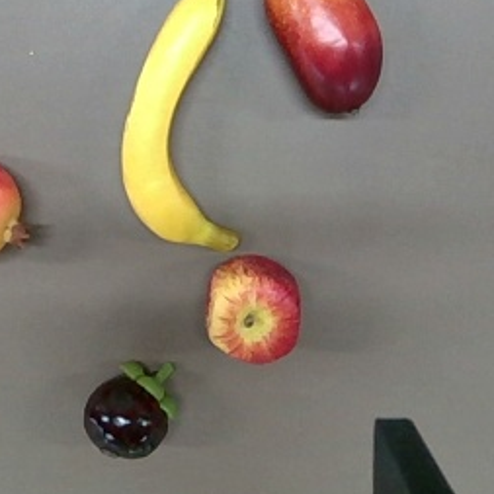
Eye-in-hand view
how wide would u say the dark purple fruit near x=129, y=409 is 6.4 cm
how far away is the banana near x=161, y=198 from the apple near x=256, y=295 9.4 cm
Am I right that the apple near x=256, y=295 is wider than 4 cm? yes
